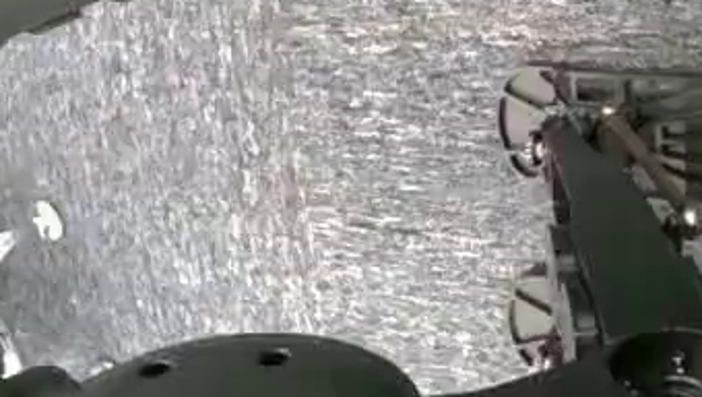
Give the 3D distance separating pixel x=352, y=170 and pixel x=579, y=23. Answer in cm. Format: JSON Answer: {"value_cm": 20.6}
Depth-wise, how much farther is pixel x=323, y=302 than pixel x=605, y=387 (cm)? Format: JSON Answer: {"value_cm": 45.4}
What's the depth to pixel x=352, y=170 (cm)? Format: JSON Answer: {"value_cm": 64.1}
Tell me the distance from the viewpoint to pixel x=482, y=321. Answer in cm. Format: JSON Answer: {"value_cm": 62.9}
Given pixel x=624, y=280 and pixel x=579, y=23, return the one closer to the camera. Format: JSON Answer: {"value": "pixel x=624, y=280"}
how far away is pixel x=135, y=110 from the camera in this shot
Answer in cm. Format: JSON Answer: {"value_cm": 73.7}
